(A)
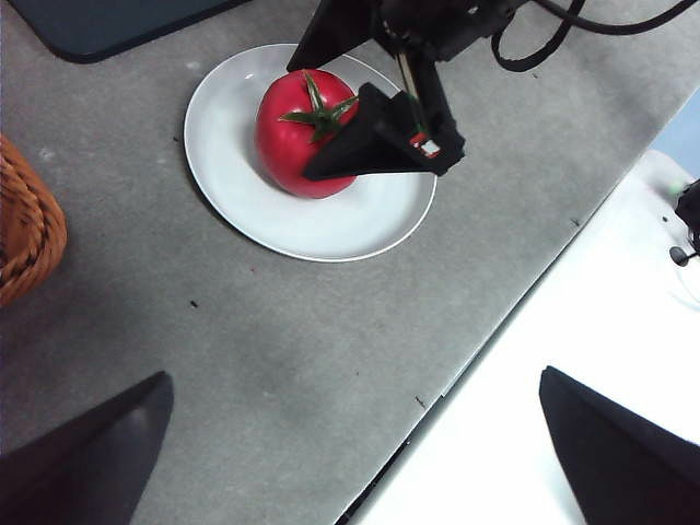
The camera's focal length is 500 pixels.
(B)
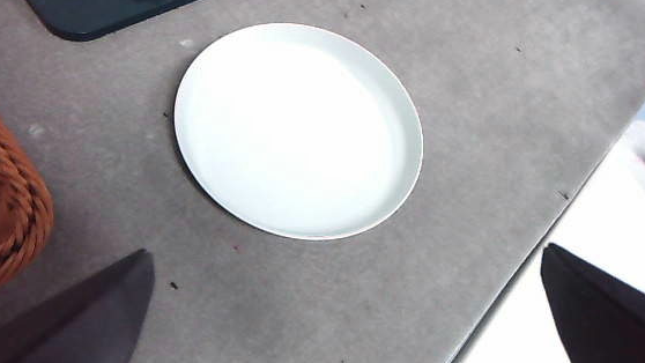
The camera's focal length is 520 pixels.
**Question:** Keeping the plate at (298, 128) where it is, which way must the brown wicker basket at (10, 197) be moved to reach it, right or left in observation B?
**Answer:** right

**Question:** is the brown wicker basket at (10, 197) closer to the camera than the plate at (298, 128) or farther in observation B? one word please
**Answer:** closer

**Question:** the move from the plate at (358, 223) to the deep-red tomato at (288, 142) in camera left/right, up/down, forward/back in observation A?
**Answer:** left by 45 mm, then up by 48 mm, then back by 47 mm

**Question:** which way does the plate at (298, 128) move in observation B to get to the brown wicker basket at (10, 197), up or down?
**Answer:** down

